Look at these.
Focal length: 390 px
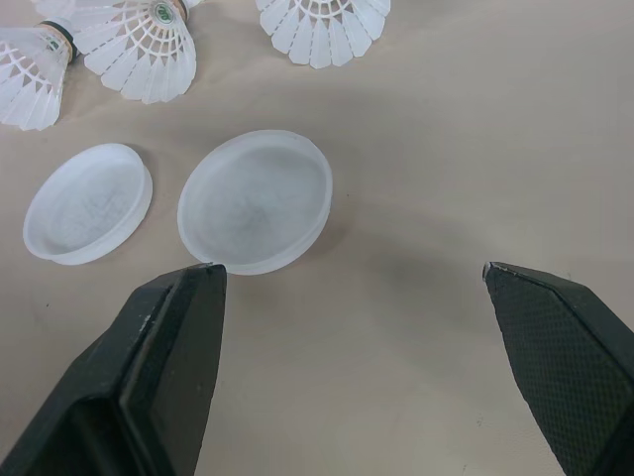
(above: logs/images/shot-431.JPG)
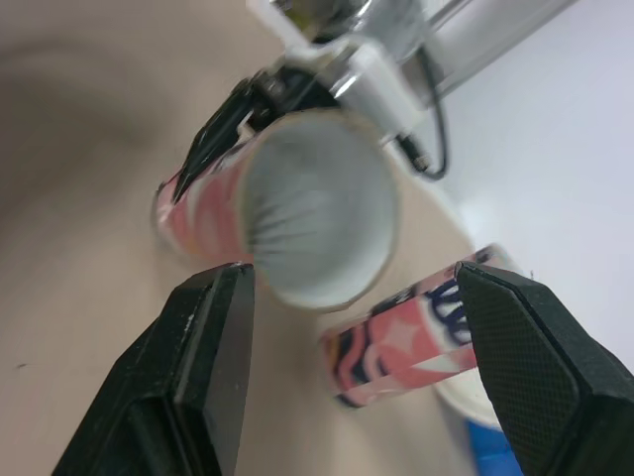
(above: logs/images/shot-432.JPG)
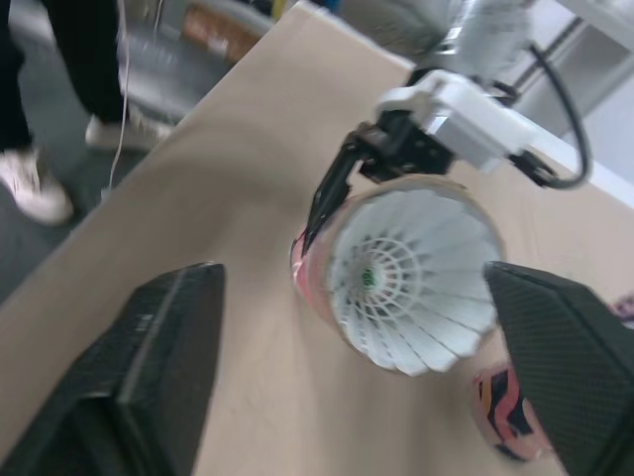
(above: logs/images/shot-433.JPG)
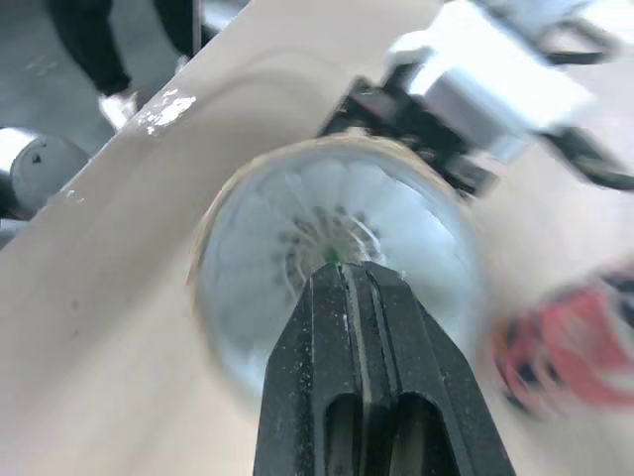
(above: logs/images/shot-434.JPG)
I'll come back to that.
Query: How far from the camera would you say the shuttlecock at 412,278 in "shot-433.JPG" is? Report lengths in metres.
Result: The depth is 0.170 m.
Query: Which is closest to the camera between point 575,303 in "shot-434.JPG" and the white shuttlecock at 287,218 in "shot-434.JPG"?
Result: The white shuttlecock at 287,218 in "shot-434.JPG", it seems.
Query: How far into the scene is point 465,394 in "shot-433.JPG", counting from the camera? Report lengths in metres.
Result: That's 0.276 m.
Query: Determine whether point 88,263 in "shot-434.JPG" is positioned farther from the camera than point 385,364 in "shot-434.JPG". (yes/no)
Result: Yes
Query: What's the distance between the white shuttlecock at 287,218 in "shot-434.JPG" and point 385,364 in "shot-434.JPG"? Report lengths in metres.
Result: The distance is about 0.068 m.
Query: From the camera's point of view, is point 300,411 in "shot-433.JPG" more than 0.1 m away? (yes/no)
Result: Yes
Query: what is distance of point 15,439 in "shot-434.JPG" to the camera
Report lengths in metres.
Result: About 0.177 m from the camera.
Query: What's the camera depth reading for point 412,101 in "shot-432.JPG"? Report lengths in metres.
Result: I'd estimate 0.175 m.
